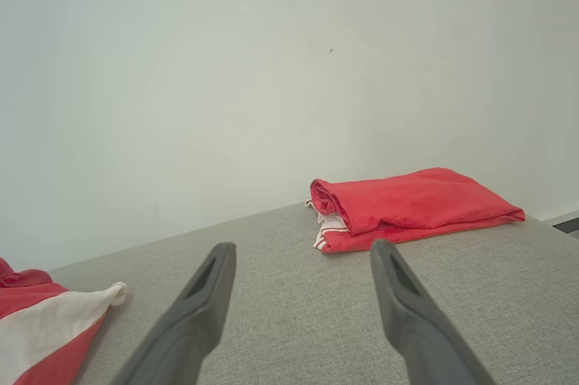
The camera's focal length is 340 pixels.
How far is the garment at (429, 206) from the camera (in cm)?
37.9
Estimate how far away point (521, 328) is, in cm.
23.2
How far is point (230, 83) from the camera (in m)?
0.56
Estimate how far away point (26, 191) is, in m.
0.56
